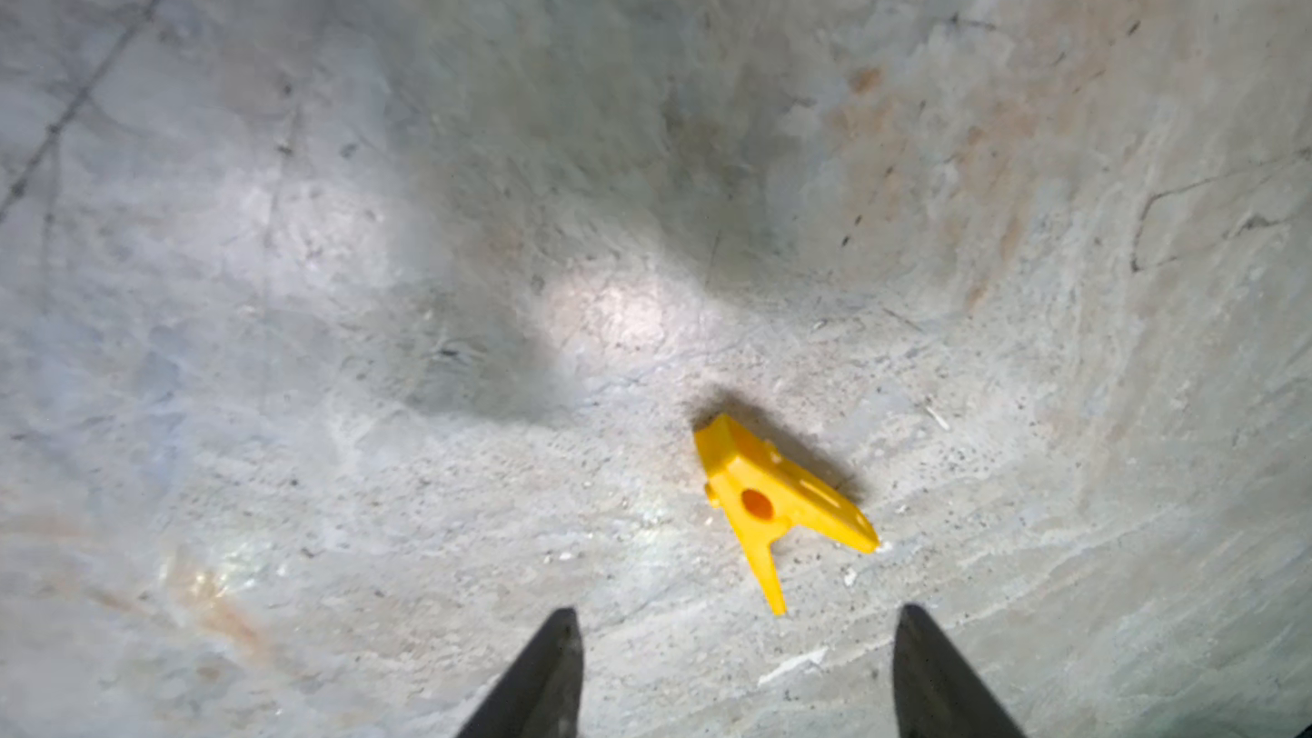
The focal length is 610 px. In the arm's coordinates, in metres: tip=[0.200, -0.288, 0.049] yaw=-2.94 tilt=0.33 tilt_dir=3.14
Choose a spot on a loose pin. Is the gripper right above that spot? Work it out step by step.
Loose pin: pixel (772, 508)
Going straight down, the gripper lands at: (674, 438)
Offset right in the image ≈ 0.019 m
Offset up in the image ≈ -0.015 m
Image right, in the arm's axes = (cos(yaw), sin(yaw)) = (cos(-2.94), sin(-2.94)) = (-0.980, -0.200)
Image up, in the arm's axes = (-sin(yaw), cos(yaw)) = (0.200, -0.980)
Move = offset right × image right + offset up × image up = 0.019 × (-0.980, -0.200) + (-0.015) × (0.200, -0.980) = (-0.022, 0.011) m
New position = tip + move = (0.200, -0.288) + (-0.022, 0.011) = (0.178, -0.277) m
Length of the move = √((-0.022)² + 0.011²) = 0.025 m
Lined up (within 0.02 m)? 0.025 ≥ 0.02, so no
